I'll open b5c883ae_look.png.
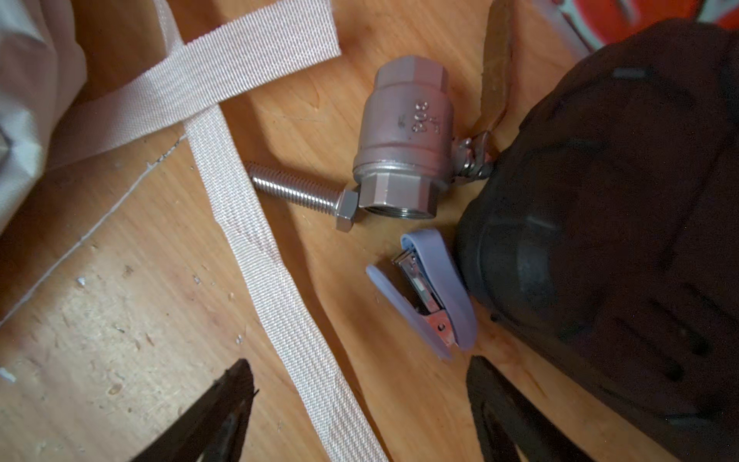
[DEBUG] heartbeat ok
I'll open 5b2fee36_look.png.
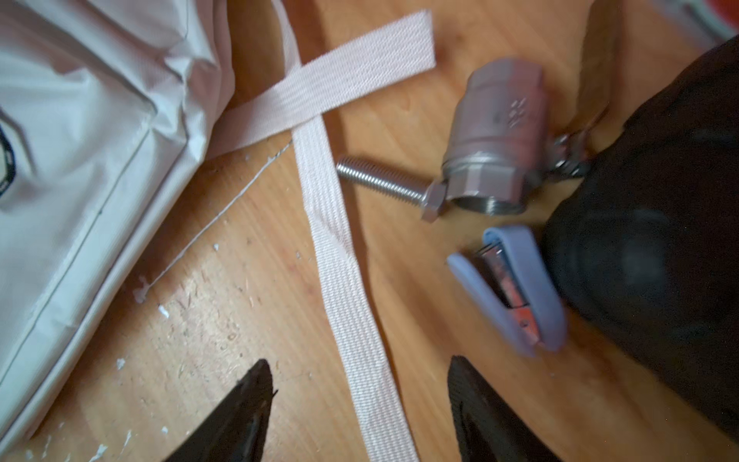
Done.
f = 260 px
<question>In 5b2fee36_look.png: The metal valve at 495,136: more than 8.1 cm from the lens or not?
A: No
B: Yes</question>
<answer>B</answer>
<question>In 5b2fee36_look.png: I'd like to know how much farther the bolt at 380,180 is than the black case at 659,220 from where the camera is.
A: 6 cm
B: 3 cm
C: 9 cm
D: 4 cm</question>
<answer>A</answer>
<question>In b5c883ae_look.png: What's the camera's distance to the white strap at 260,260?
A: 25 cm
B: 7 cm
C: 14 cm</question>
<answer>C</answer>
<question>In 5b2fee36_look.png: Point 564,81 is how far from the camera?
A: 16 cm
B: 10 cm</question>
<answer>A</answer>
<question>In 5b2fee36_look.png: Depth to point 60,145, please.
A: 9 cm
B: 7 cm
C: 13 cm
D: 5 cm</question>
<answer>C</answer>
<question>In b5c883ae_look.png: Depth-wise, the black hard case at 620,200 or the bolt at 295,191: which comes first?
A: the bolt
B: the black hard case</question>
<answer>B</answer>
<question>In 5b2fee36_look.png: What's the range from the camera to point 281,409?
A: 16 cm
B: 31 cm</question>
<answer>A</answer>
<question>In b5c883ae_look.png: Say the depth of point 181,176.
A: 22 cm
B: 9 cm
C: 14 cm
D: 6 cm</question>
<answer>C</answer>
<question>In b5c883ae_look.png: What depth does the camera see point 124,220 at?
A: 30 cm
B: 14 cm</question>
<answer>B</answer>
